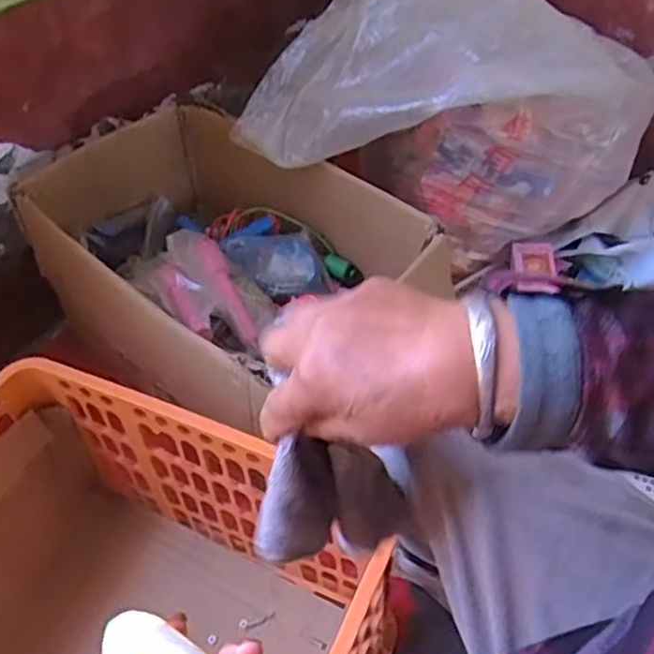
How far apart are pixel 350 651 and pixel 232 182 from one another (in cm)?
78.4

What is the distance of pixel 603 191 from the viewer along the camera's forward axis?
3.259 ft

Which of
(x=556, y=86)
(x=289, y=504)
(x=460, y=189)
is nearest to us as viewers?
(x=289, y=504)

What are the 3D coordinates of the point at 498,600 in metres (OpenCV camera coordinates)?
(0.115, 0.181, 0.459)

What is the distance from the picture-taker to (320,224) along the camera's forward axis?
1.093 m

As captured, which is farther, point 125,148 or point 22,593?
point 125,148

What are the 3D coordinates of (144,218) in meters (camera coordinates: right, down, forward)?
(-0.295, -0.178, 1.140)

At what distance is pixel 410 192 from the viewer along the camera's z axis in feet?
3.610

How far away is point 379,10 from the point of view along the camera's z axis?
94.5 centimetres

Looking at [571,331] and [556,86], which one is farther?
[556,86]

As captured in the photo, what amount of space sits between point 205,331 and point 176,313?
0.049 meters

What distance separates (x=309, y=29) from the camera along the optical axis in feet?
3.242

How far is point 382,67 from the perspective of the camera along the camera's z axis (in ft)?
3.135

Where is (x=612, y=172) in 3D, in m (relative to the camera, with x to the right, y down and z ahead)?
(0.417, -0.225, 0.964)

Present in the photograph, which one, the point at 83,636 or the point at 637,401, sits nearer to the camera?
the point at 637,401

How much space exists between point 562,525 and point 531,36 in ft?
2.206

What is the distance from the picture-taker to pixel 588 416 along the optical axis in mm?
308

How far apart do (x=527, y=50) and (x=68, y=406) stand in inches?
28.00

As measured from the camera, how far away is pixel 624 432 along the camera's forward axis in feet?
1.032

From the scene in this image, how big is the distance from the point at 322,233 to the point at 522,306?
0.793 meters

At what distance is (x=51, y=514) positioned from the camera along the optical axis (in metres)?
0.907

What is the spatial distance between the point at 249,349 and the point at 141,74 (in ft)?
2.032

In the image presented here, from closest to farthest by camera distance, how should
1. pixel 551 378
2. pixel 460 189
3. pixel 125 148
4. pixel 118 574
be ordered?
pixel 551 378
pixel 118 574
pixel 460 189
pixel 125 148
